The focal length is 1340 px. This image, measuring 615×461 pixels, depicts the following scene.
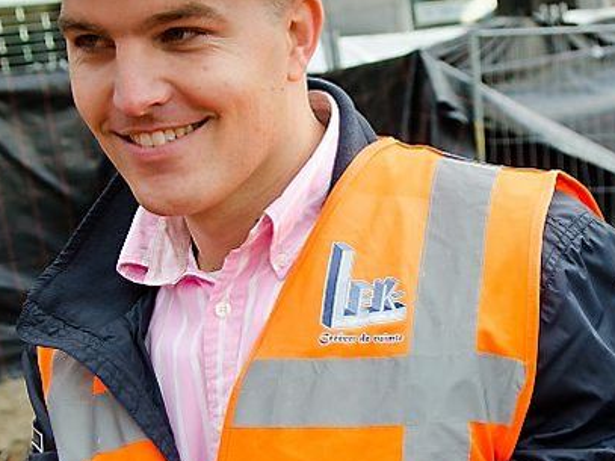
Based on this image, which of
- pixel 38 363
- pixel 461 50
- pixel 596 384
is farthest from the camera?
pixel 461 50

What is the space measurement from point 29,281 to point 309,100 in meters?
7.71

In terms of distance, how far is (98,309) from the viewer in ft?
6.69

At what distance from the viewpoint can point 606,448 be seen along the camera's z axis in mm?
1679

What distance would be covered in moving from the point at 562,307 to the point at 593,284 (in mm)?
73

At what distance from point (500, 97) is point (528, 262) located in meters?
6.24

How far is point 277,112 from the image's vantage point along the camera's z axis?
191 cm

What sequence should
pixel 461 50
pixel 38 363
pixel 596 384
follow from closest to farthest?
1. pixel 596 384
2. pixel 38 363
3. pixel 461 50

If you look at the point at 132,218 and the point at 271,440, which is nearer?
the point at 271,440

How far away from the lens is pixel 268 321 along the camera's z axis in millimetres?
1850

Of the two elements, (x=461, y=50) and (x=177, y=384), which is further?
(x=461, y=50)

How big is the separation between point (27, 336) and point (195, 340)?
246mm

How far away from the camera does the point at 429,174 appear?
1903 mm

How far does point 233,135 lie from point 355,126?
26 centimetres

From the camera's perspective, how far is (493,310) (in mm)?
1724

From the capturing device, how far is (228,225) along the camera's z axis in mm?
2011

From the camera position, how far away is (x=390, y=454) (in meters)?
1.70

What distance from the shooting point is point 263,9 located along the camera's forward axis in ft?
6.15

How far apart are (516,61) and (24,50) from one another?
23.6 ft

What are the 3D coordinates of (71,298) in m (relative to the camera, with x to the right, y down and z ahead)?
(-0.35, 0.10, 2.07)

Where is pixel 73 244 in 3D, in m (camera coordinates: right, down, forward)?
(-0.37, 0.02, 2.20)

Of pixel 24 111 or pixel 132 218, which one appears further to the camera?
pixel 24 111

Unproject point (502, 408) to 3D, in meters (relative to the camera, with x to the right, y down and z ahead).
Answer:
(0.25, 0.23, 1.69)
